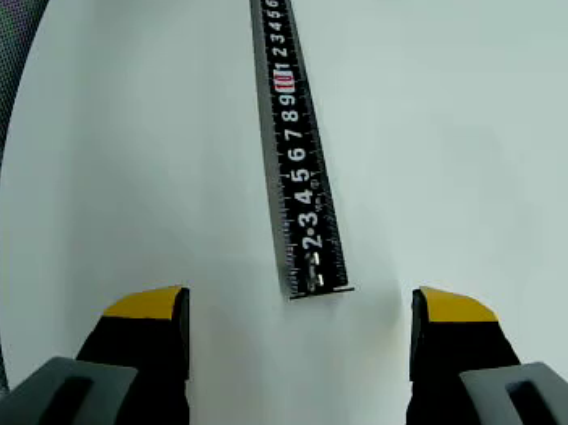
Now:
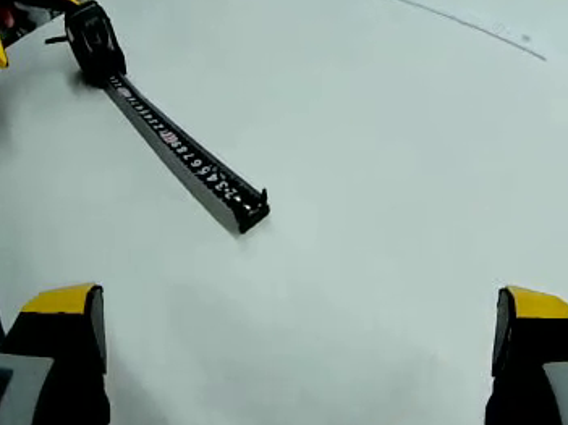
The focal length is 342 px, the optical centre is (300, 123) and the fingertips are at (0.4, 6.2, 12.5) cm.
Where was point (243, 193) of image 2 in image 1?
[323, 232]
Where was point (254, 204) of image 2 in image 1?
[326, 264]
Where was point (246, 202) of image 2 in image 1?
[318, 252]
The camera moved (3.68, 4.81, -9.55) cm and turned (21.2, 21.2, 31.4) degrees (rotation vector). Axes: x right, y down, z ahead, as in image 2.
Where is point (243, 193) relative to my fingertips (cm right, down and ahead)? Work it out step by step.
In image 1: (323, 232)
Lens distortion: small
Corrected for the turn = (323, 232) rotated by (-21.2, -21.2, -31.4) degrees = (297, 396)
Parallax in y = 396 − 193 = 203 px
Pixels from centre = 396 − 123 = 273 px
Depth = (focal length × move down − pixels from centre × move ahead) / parallax = (342 × 4.81 − 273 × (-9.55)) / 203 = (1645.02 − (-2607.15)) / 203 = 4252.17 / 203 = 20.9 cm
Right of the camera = (x − centre x) × depth / focal length = (243 − 300) × 20.9 / 342 = -3.5 cm
Down from the camera = (y − centre y) × depth / focal length = (193 − 123) × 20.9 / 342 = 4.3 cm
Offset = (right, down, depth) − fingertips = (-3.5, 4.3, 20.9) − (0.4, 6.2, 12.5) = (-3.9, -1.9, 8.4) cm
Between the fingers? no
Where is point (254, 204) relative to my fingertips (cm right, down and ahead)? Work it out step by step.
In image 1: (326, 264)
Lens distortion: small
Corrected for the turn = (326, 264) rotated by (-21.2, -21.2, -31.4) degrees = (323, 432)
Parallax in y = 432 − 204 = 228 px
Pixels from centre = 432 − 123 = 309 px
Depth = (focal length × move down − pixels from centre × move ahead) / parallax = (342 × 4.81 − 309 × (-9.55)) / 228 = (1645.02 − (-2950.95)) / 228 = 4595.97 / 228 = 20.2 cm
Right of the camera = (x − centre x) × depth / focal length = (254 − 300) × 20.2 / 342 = -2.7 cm
Down from the camera = (y − centre y) × depth / focal length = (204 − 123) × 20.2 / 342 = 4.8 cm
Offset = (right, down, depth) − fingertips = (-2.7, 4.8, 20.2) − (0.4, 6.2, 12.5) = (-3.1, -1.4, 7.7) cm
Between the fingers? no
